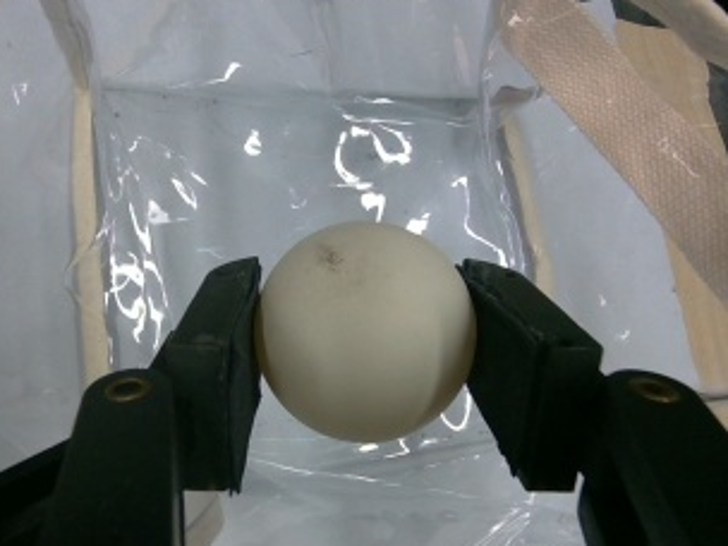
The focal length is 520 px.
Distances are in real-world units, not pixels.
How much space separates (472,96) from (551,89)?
0.469 feet

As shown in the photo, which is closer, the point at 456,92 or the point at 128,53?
the point at 128,53

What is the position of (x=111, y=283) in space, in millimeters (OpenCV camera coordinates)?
(-120, 5, 238)

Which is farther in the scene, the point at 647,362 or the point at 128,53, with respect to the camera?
the point at 647,362

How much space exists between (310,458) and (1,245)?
17.8 centimetres

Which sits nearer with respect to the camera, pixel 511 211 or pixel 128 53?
pixel 128 53

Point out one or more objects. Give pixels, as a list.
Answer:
- clear plastic bag [290, 137]
- cream ball [362, 329]

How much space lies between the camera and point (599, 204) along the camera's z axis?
33.6 centimetres

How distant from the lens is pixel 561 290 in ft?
1.029

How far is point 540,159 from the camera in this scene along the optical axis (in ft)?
1.079

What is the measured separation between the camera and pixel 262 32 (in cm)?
29.1

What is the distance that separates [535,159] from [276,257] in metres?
0.172

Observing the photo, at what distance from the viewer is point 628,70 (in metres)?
0.177

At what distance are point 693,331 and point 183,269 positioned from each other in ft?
1.027

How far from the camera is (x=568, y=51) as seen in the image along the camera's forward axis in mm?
179

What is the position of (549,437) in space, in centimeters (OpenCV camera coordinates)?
(2.5, 2.3, 7.4)

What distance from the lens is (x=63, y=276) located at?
23.4cm

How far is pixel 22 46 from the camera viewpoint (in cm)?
24.8
